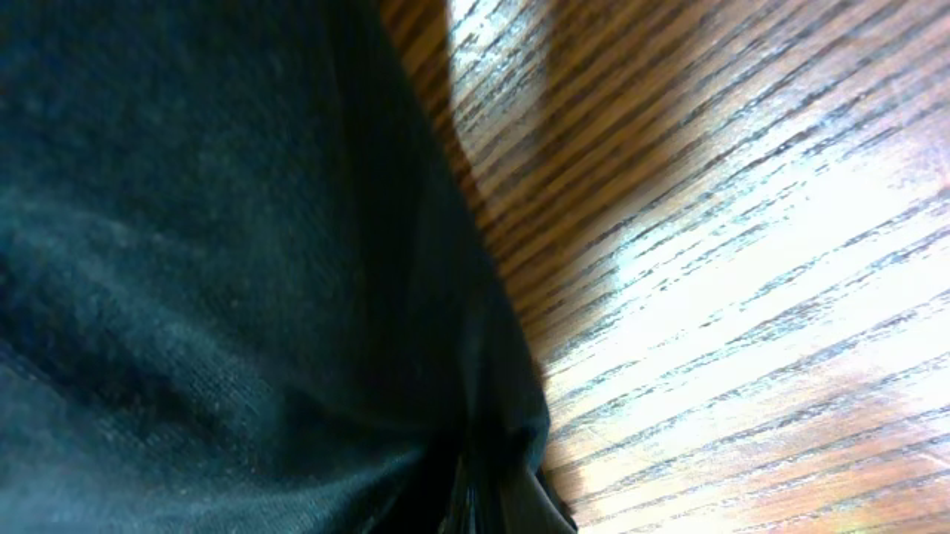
Q: What about the black fabric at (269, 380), within 3 inches of the jaw tips?
(a) No (b) Yes
A: b
